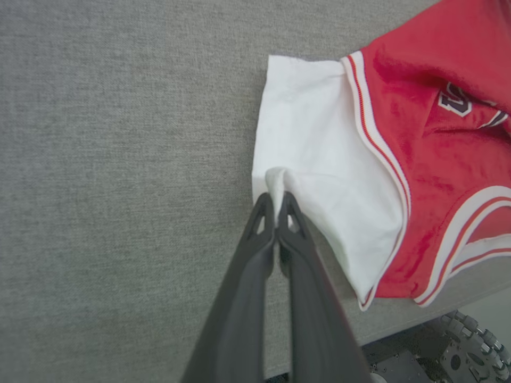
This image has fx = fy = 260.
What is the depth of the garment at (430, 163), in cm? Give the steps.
Actual size ≈ 18.8 cm
Opposite edges: (387, 33), (465, 268)
Size in the image = √((465 - 387)² + (268 - 33)²) = 248 px
Distance from the camera = focal length × actual size / size in the image = 260 × 18.8 / 248 = 19.7 cm
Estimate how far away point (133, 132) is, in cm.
12.6
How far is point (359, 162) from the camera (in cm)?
15.5
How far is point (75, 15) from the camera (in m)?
0.12
